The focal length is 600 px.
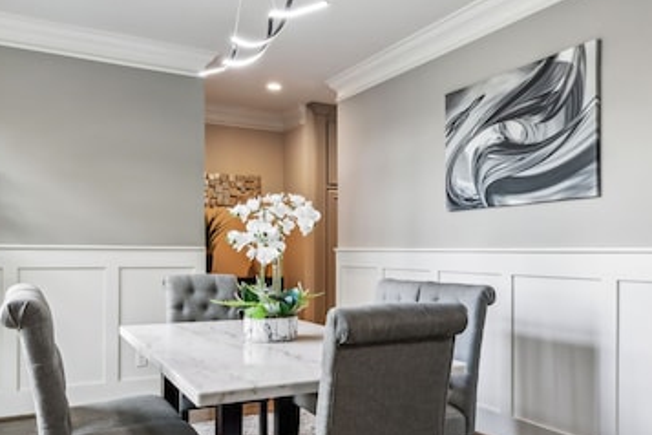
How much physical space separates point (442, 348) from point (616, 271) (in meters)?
1.51

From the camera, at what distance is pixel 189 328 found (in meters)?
2.78

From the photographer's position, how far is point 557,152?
3006mm

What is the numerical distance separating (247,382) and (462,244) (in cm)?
229

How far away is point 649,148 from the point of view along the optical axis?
2.59 m

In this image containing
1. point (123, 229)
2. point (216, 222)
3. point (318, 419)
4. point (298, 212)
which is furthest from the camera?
point (216, 222)

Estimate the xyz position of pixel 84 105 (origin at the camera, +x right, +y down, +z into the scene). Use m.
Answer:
(-1.61, -0.75, 4.17)

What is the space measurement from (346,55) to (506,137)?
1.58 metres

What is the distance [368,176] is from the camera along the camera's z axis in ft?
15.2

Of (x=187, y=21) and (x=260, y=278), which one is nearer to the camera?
(x=260, y=278)

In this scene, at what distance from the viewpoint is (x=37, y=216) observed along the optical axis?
13.1ft

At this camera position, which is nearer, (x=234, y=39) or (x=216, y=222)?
(x=234, y=39)

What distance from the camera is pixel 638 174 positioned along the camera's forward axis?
8.63ft

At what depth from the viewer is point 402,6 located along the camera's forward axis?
3.54 meters

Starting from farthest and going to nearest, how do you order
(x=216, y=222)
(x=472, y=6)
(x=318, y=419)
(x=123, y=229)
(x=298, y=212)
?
(x=216, y=222) > (x=123, y=229) > (x=472, y=6) > (x=298, y=212) > (x=318, y=419)

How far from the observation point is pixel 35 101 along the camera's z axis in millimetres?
4028

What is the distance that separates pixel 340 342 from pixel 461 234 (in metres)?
2.40

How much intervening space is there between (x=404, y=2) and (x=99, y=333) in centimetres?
290

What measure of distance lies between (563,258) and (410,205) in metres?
1.38

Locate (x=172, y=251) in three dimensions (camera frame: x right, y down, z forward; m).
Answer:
(-1.10, 0.25, 4.40)

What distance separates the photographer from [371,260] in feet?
14.9

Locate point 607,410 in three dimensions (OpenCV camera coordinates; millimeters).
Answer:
(1314, 900, 2693)
